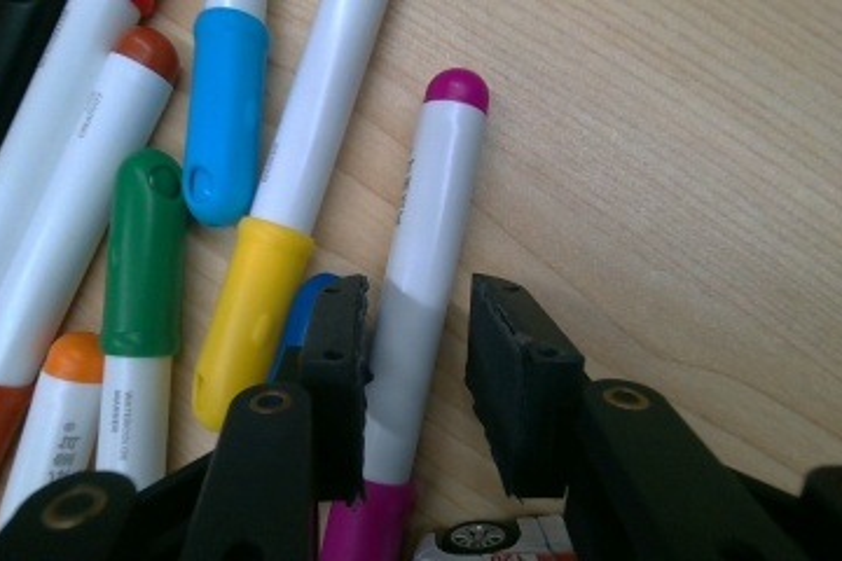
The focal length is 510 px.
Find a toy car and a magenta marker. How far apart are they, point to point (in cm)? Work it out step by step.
Toy car: pixel (529, 538), depth ≈ 10.7 cm
Magenta marker: pixel (366, 527), depth ≈ 10.1 cm
Gap across the image ≈ 3.5 cm
Depth gap = 10.7 − 10.1 = 0.6 cm
Total distance = √(gap across the image² + depth gap²) = √(3.5² + 0.6²) = 3.6 cm
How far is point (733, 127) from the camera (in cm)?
11.4
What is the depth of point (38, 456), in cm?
11.1
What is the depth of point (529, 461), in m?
0.07
